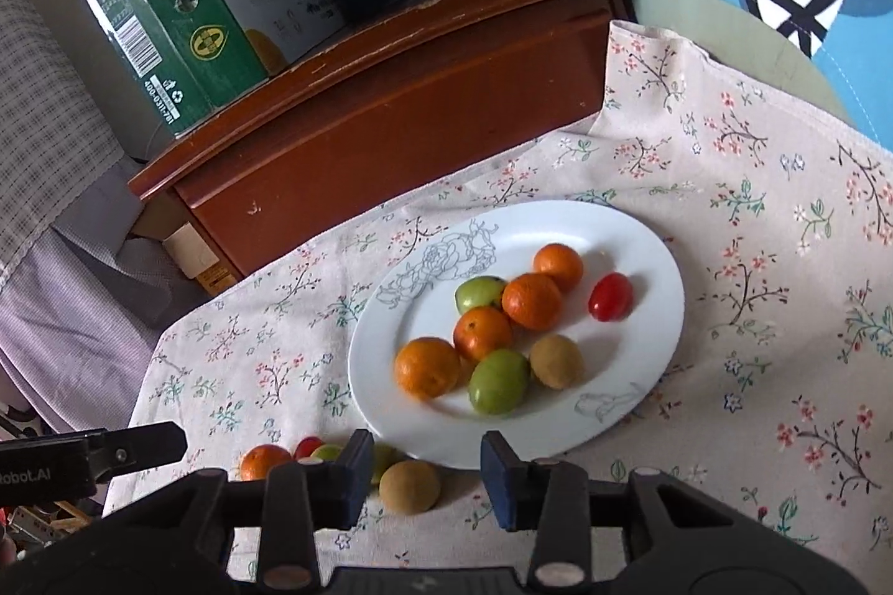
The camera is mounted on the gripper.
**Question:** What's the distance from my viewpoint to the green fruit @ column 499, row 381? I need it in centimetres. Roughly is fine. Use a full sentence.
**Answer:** Measured from the camera, the green fruit @ column 499, row 381 is 22cm away.

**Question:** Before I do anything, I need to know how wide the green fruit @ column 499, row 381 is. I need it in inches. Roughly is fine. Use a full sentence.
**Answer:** Measured across, the green fruit @ column 499, row 381 comes to 1in.

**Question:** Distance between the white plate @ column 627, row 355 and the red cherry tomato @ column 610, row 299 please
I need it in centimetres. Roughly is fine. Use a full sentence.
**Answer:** Going straight from the white plate @ column 627, row 355 to the red cherry tomato @ column 610, row 299 covers 3cm.

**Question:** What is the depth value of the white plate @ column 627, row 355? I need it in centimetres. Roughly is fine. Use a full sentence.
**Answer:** The white plate @ column 627, row 355 is at a depth of 21cm.

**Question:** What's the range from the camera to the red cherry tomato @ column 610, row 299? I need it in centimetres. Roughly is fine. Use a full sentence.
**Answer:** From the lens, the red cherry tomato @ column 610, row 299 is about 23cm away.

